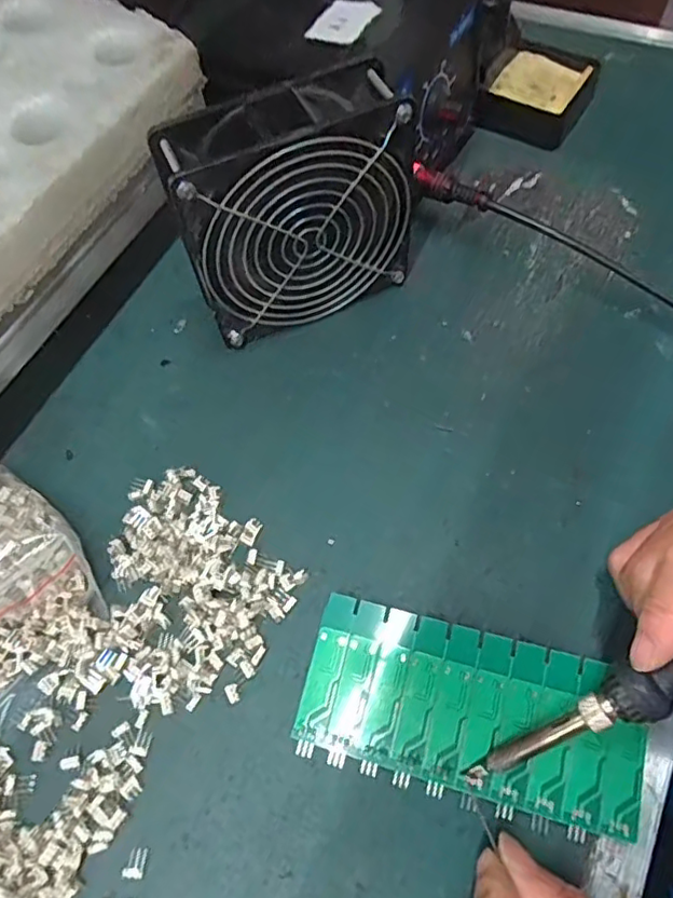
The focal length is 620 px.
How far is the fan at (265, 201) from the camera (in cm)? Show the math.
Endpoints: (167, 196), (414, 108)
Physical size ≈ 13.8 cm
Apparent size = √((414 - 167)² + (196 - 108)²) = 262 px
Distance from the camera = focal length · physical size / apparent size = 620 · 13.8 / 262 = 32.7 cm
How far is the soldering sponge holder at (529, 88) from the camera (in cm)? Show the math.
Endpoints: (489, 73), (588, 107)
Physical size ≈ 7.4 cm
Apparent size = √((588 - 489)² + (107 - 73)²) = 105 px
Distance from the camera = focal length · physical size / apparent size = 620 · 7.4 / 105 = 43.7 cm
